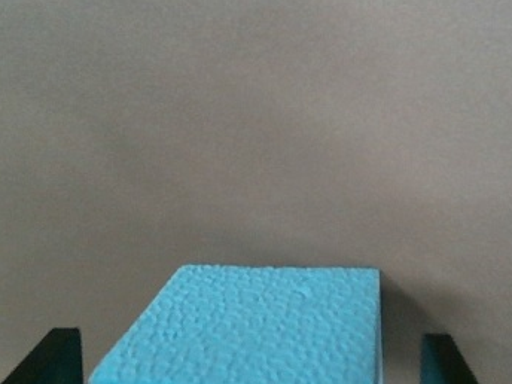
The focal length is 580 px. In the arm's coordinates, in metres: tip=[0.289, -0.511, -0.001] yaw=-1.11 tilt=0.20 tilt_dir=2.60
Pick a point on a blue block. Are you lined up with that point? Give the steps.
Blue block: at (255, 332)
Where the gripper would land: (258, 347)
Gap right in the picture ≈ 0.008 m
Gap up in the picture ≈ 0.026 m
Picture right, in the arm's axes = (cos(yaw), sin(yaw)) = (cos(-1.11), sin(-1.11)) = (0.445, -0.896)
Picture up, in the arm's axes = (-sin(yaw), cos(yaw)) = (0.896, 0.445)
Move = gap right × picture right + gap up × picture up = 0.008 × (0.445, -0.896) + 0.026 × (0.896, 0.445) = (0.027, 0.004) m
Goal = tip + move = (0.289, -0.511) + (0.027, 0.004) = (0.316, -0.507) m
Distance to move = √(0.027² + 0.004²) = 0.027 m
Lined up (within 0.02 m)? 0.027 ≥ 0.02, so no
